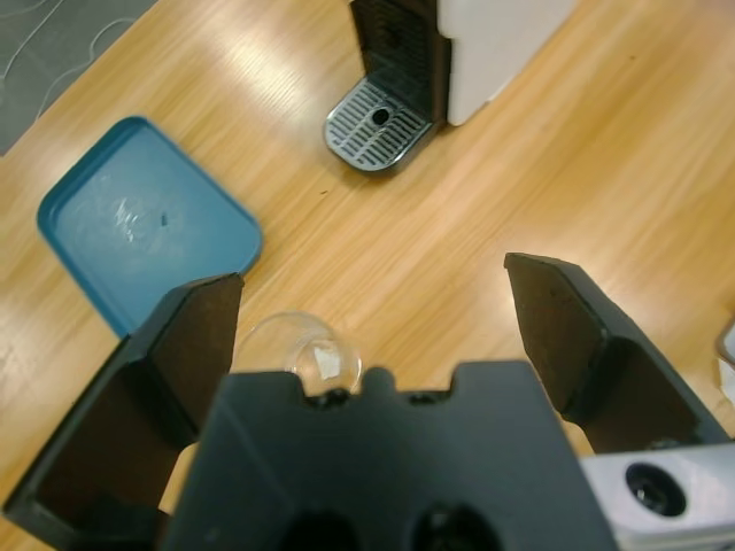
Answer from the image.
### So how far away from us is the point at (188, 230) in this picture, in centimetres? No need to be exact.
34

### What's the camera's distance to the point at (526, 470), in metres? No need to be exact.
0.04

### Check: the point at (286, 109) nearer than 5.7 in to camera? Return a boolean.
false

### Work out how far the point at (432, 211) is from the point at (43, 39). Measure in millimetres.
2436

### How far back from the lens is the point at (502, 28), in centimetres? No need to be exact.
25

